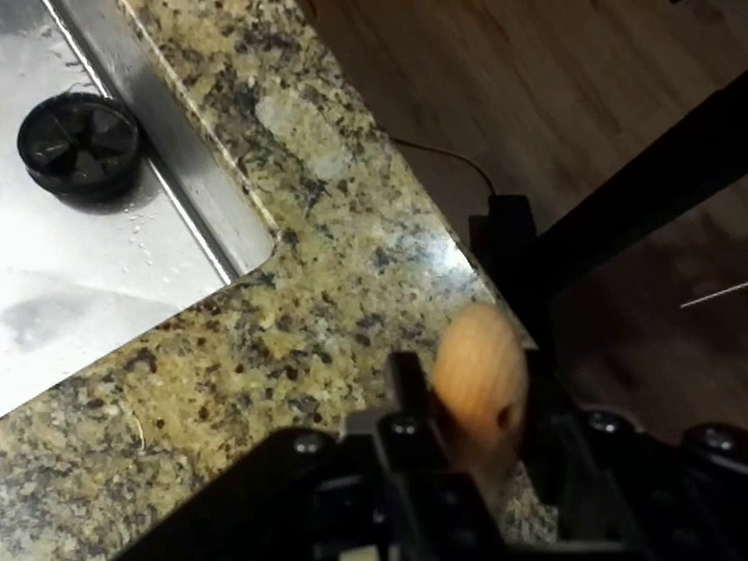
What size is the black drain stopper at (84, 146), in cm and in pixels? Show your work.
Physical size ≈ 8.5 cm
Opposite edges: (18, 146), (140, 146)
Size in the image = 140 − 18 = 122 px
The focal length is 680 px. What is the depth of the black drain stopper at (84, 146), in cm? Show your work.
Depth = focal length × physical size ÷ size in the image = 680 × 8.5 ÷ 122 = 47.4 cm
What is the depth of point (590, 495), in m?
0.109
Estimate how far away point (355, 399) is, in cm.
35.4
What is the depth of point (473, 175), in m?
1.381
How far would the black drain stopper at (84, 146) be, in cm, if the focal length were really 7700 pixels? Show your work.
Depth = focal length × physical size ÷ size in the image = 7700 × 8.5 ÷ 122 = 536.5 cm
